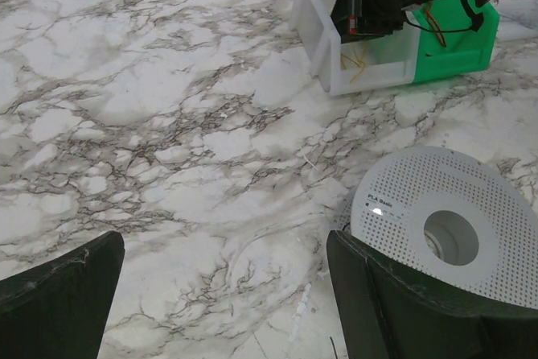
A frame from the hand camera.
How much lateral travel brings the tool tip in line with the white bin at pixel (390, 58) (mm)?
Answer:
Right: 208 mm.
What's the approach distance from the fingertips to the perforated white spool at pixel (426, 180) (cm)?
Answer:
Approx. 15.3 cm.
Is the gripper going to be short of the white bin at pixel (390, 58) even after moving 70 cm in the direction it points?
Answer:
No.
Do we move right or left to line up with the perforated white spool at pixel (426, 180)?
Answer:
Right.
